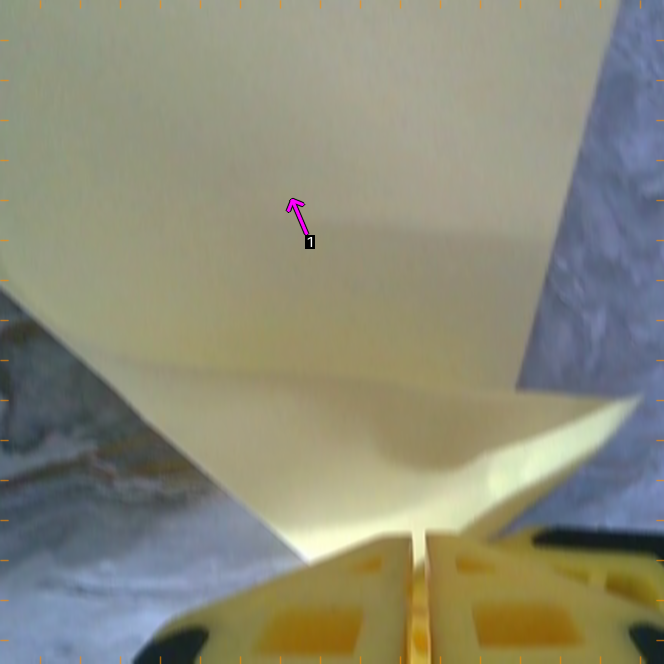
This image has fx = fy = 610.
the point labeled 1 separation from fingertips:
59 mm
